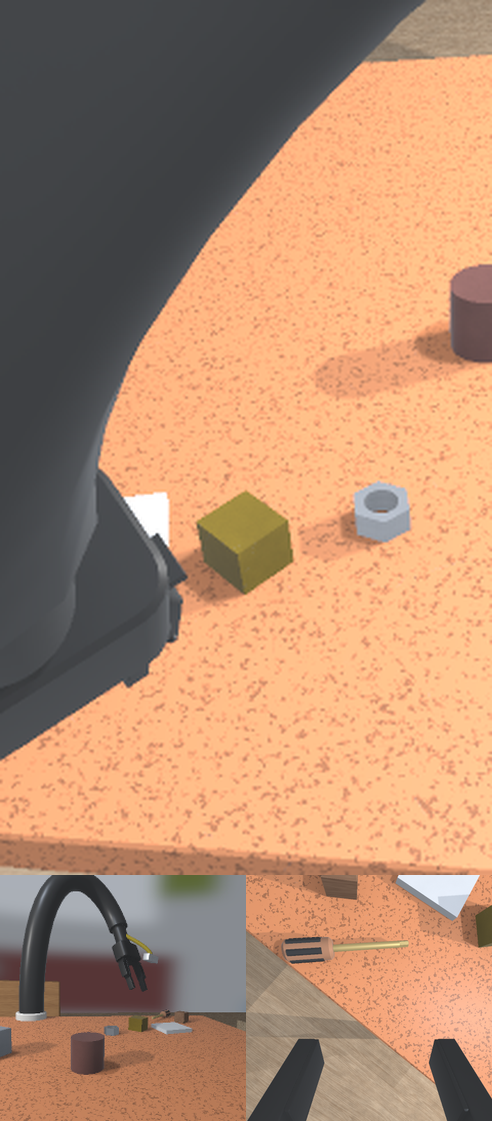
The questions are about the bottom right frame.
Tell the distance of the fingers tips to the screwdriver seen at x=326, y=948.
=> Roughly 11.0 cm.
